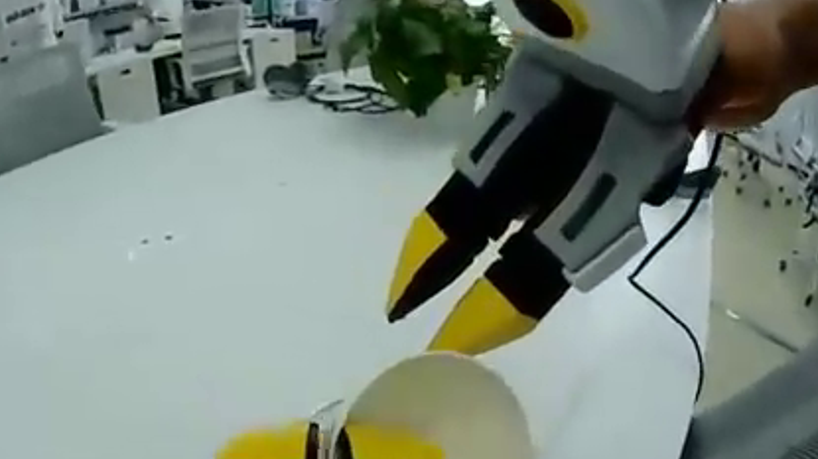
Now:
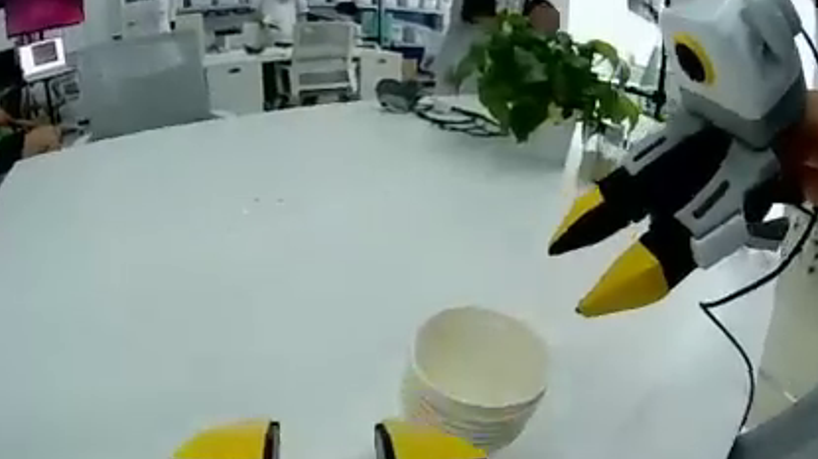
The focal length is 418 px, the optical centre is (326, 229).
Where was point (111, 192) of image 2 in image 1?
[3, 240]
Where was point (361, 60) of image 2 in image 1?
[253, 41]
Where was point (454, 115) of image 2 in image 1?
[348, 93]
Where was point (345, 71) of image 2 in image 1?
[238, 55]
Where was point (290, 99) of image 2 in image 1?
[185, 92]
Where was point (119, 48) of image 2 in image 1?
[6, 70]
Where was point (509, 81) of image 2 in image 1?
[402, 56]
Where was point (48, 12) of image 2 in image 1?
out of view
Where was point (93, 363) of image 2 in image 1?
[10, 449]
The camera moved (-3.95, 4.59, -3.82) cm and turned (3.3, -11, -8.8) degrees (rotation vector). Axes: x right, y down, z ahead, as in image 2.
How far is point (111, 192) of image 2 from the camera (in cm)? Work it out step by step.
In image 1: (3, 240)
Lens distortion: too large to triangulate
Depth by eye ≈ 68.0 cm
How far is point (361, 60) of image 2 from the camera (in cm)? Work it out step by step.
In image 1: (253, 41)
Lens distortion: too large to triangulate
Depth by eye ≈ 302.2 cm
